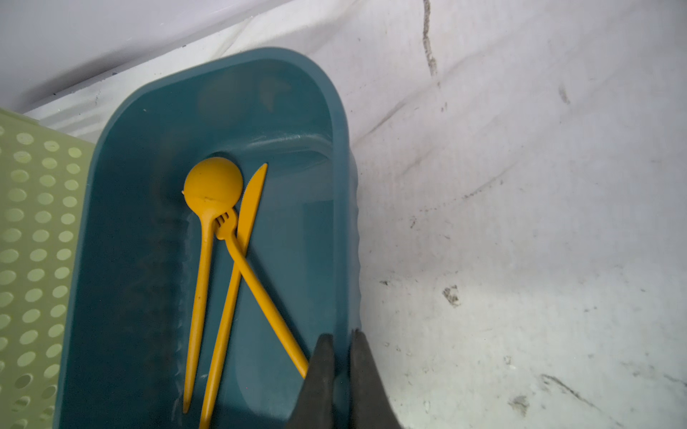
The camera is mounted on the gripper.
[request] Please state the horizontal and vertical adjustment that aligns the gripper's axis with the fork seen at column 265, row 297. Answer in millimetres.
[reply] left 46, down 32
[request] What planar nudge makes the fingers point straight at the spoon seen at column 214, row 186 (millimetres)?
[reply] left 86, up 23
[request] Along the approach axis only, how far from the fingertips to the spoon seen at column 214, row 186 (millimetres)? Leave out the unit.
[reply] 98
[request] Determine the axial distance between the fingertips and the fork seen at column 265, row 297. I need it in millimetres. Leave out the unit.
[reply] 55
